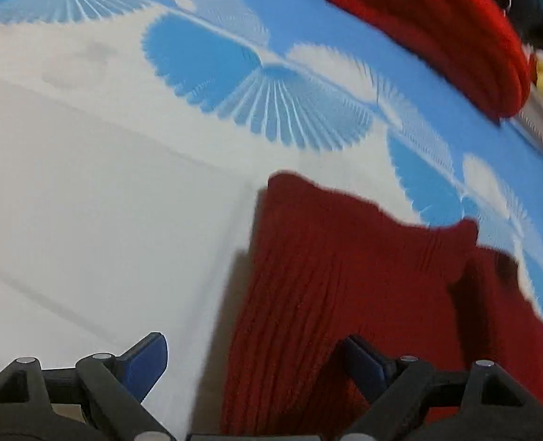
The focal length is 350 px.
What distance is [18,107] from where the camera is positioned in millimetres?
200

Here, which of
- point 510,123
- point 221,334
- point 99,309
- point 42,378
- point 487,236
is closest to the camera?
point 42,378

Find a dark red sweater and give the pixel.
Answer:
(343, 298)

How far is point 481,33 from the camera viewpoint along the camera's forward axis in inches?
23.26

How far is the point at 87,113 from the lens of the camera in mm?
224

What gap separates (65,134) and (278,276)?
0.573ft

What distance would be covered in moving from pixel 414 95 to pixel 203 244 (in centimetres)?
49.7

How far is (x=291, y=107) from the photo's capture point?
33.8 centimetres

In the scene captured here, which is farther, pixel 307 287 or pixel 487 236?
pixel 487 236

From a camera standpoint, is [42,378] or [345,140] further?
[345,140]

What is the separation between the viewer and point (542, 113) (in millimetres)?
1096

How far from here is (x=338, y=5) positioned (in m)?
0.65

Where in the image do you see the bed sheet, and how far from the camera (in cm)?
(33,204), 17.3 cm

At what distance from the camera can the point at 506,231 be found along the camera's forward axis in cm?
45.4

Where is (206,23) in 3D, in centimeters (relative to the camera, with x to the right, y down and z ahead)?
(-7.4, -23.7, 36.6)

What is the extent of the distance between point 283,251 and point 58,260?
0.412 ft

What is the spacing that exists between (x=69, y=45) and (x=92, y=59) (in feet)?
0.12

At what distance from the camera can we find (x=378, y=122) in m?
0.41

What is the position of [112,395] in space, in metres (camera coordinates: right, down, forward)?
(-0.039, 0.042, 0.071)
